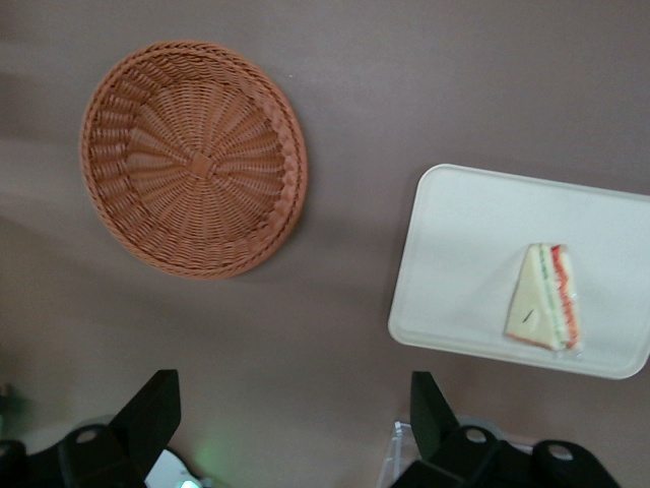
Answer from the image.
the smooth matt plastic tray located at (477, 219) side relative to gripper (left/right): Right.
the rough woven wicker basket located at (195, 157) in-plane TCP correction: Left: 16 centimeters / up: 11 centimeters.
camera range to the rough woven wicker basket located at (195, 157): 53 centimeters.
forward reach from the gripper tips to the smooth matt plastic tray located at (477, 219): 38 centimeters.
